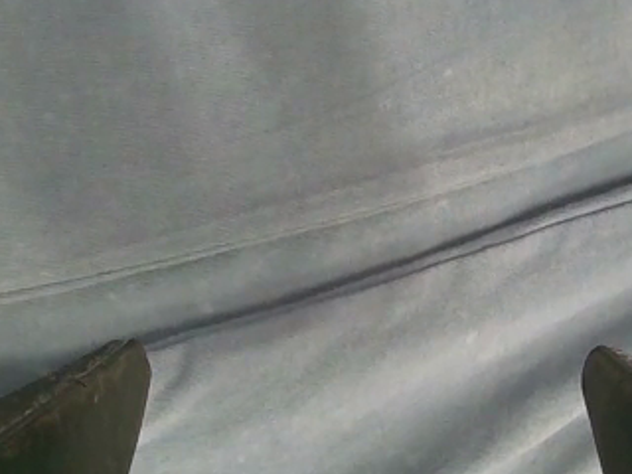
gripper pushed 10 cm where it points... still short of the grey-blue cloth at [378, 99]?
Nope
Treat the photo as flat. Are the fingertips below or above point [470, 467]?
Above
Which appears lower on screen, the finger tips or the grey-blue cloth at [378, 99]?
The finger tips
